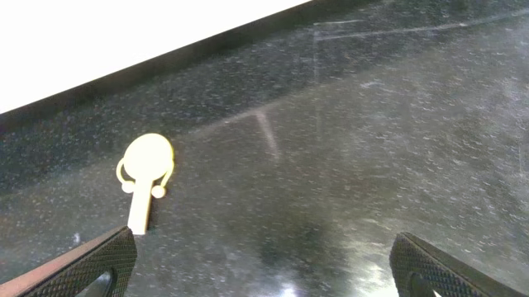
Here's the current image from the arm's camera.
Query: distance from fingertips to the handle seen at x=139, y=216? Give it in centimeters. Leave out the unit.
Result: 20
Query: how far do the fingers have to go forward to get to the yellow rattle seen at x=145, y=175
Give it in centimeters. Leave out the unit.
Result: 15
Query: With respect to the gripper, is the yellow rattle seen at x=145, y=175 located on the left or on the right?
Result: left
